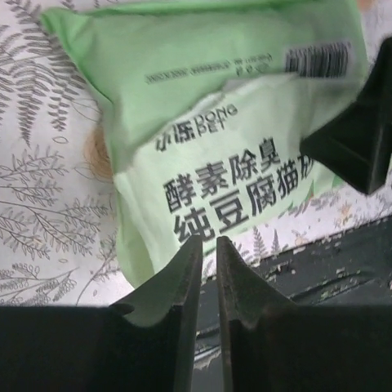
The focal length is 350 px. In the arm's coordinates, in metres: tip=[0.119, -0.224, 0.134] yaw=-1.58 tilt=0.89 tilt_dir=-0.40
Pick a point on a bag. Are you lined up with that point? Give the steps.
Bag: pixel (218, 107)
Going straight down, the gripper lands at: (151, 218)
Gap right in the picture ≈ 0.046 m
Gap up in the picture ≈ 0.076 m
Picture right, in the arm's axes = (cos(yaw), sin(yaw)) = (cos(-1.58), sin(-1.58)) = (-0.009, -1.000)
Picture up, in the arm's axes = (-sin(yaw), cos(yaw)) = (1.000, -0.009)
Move = gap right × picture right + gap up × picture up = 0.046 × (-0.009, -1.000) + 0.076 × (1.000, -0.009) = (0.076, -0.047) m
Target = tip + move = (0.119, -0.224) + (0.076, -0.047) = (0.195, -0.271) m
Distance to move = √(0.076² + (-0.047)²) = 0.089 m
Lined up (within 0.02 m)? 0.089 ≥ 0.02, so no
